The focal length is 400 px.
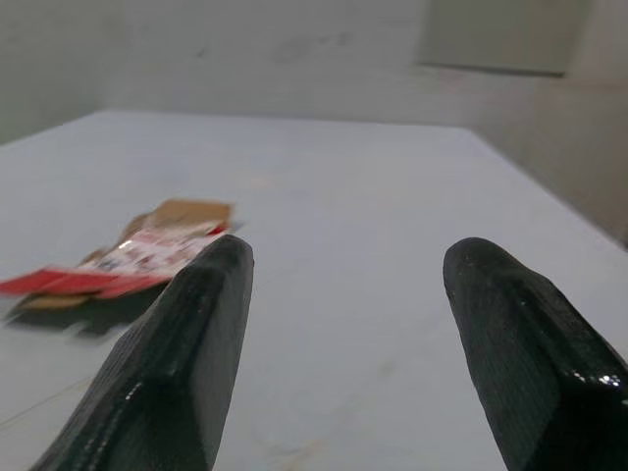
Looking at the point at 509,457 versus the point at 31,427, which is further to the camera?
the point at 31,427

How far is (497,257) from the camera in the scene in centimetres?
8.6

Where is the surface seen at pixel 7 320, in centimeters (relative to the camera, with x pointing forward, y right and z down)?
(25.8, -20.0, 6.0)

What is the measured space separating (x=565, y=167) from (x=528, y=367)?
102.5 centimetres

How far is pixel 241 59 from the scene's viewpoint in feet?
2.786

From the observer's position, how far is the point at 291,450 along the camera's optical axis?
7.42 inches

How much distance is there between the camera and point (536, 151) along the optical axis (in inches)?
35.43

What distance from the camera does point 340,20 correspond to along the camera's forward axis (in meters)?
0.813

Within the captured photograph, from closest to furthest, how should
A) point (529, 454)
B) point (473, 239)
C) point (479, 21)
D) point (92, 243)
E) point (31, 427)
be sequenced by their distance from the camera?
point (529, 454)
point (473, 239)
point (31, 427)
point (92, 243)
point (479, 21)

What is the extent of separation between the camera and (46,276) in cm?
27.5

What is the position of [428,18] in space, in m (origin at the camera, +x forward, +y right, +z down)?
(0.802, 0.233, -0.427)

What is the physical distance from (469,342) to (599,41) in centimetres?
98.4

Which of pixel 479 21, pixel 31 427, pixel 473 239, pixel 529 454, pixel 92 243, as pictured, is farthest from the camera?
pixel 479 21

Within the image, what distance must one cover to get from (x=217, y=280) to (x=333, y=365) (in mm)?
182

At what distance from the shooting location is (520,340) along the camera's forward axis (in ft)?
0.219

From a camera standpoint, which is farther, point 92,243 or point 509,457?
point 92,243

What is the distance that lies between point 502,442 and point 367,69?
33.98 inches

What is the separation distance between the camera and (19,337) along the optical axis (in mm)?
246

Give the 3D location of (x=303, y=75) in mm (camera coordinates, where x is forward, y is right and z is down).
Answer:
(856, -21, -331)

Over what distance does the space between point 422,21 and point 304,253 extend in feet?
2.215

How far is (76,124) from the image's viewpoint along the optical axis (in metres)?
0.787

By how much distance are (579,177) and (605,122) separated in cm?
12.9
